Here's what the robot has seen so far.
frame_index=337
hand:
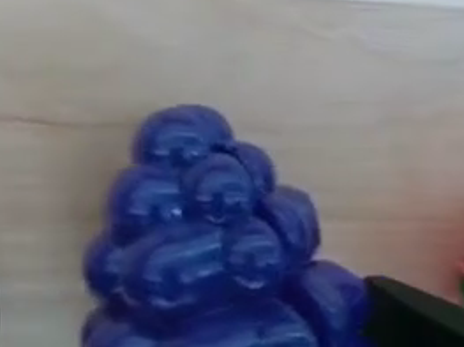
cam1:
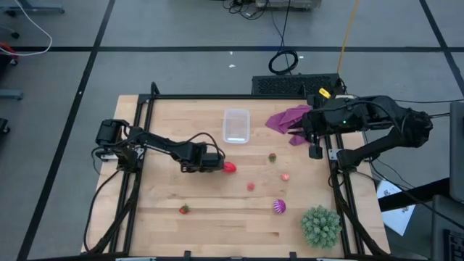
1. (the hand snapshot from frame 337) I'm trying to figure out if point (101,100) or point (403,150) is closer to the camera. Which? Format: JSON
{"estimate": "point (101,100)"}
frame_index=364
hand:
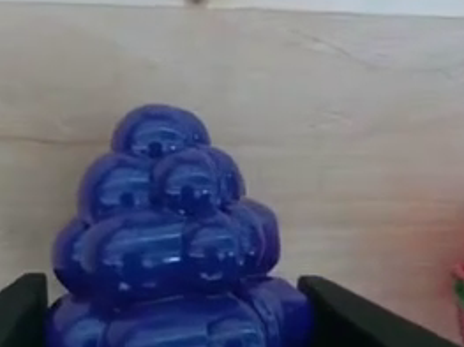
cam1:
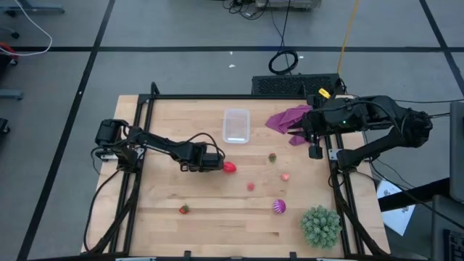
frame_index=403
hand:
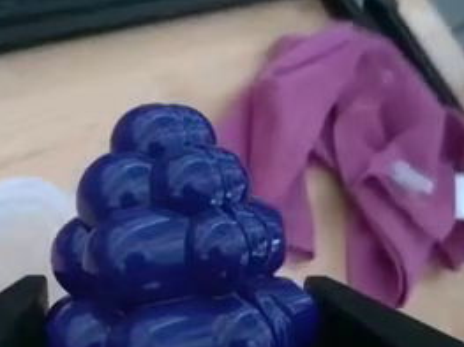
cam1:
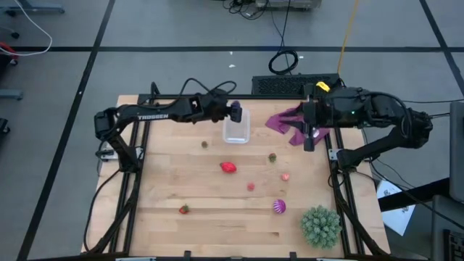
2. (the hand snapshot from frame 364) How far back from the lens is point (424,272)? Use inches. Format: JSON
{"estimate_in": 5.8}
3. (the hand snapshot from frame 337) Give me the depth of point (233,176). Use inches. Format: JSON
{"estimate_in": 3.7}
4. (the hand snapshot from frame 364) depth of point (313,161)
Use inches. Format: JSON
{"estimate_in": 5.2}
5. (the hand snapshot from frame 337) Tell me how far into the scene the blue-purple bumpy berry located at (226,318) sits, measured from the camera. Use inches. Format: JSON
{"estimate_in": 3.4}
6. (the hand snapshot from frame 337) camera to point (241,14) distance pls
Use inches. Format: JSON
{"estimate_in": 4.7}
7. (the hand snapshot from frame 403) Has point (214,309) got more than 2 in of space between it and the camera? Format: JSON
{"estimate": true}
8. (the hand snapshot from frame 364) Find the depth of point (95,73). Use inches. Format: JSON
{"estimate_in": 4.5}
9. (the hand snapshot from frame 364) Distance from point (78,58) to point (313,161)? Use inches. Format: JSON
{"estimate_in": 2.2}
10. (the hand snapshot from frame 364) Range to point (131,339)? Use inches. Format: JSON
{"estimate_in": 3.2}
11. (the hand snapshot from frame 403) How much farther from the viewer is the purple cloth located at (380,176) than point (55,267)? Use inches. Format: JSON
{"estimate_in": 12.7}
